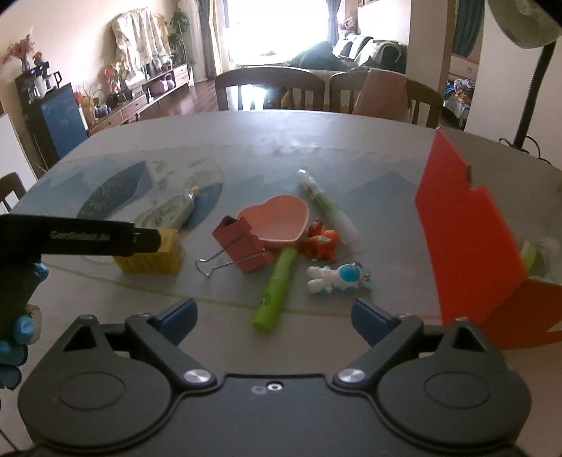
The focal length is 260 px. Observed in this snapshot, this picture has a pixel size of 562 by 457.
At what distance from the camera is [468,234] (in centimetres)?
16.2

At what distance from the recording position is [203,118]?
51.7 centimetres

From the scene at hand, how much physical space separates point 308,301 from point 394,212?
15.6 cm

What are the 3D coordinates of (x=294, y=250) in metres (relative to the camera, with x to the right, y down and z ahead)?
(0.017, 0.009, 0.233)

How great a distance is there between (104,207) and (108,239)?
0.241m

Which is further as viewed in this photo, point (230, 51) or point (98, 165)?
point (230, 51)

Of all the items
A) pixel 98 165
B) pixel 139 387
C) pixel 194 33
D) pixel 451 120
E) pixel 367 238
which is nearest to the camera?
pixel 139 387

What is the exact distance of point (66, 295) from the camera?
0.218 metres

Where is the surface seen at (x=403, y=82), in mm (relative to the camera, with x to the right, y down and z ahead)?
(459, -566, 730)

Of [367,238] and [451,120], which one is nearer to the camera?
[367,238]

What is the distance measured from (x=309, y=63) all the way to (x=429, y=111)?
127.9cm

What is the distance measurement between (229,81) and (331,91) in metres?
0.387

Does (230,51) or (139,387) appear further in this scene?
(230,51)

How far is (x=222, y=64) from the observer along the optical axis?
396.8 centimetres

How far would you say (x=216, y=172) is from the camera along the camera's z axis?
353mm

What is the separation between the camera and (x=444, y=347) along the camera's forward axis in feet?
0.204

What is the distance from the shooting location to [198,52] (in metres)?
3.530

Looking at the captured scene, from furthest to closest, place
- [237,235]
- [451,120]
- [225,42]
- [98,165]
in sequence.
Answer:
1. [225,42]
2. [451,120]
3. [98,165]
4. [237,235]

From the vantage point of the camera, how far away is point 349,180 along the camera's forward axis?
32.7 cm

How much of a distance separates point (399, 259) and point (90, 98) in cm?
294.1

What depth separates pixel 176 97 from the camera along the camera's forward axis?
11.150ft

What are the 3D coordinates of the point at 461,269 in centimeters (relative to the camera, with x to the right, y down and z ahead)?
(14.6, 2.3, 16.8)

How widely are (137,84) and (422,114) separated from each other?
3.247 metres
